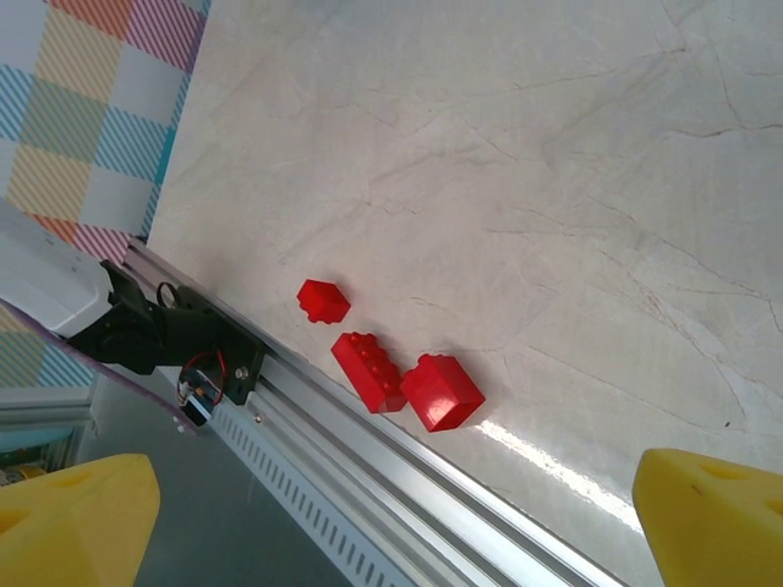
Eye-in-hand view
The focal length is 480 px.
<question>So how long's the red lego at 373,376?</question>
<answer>6.8 cm</answer>
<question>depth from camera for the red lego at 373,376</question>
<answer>34.0 cm</answer>
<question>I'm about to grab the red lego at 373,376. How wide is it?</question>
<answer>3.1 cm</answer>
